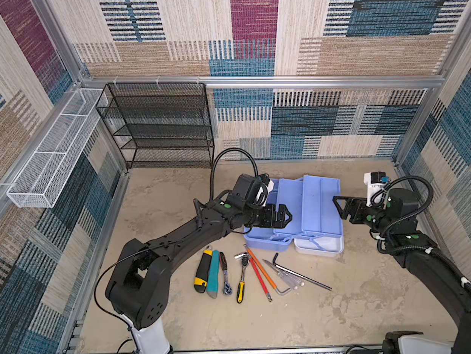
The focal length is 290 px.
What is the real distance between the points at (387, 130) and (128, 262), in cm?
108.3
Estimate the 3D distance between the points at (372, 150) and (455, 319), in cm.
87.9
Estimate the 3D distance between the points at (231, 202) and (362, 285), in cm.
51.3
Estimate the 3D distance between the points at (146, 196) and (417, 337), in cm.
97.1
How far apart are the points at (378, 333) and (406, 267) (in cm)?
31.0
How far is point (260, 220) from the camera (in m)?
0.773
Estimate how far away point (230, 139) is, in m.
1.195
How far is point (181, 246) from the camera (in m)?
0.524
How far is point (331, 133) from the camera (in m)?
1.176
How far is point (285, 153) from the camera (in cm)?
125.7
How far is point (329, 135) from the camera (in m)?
1.184
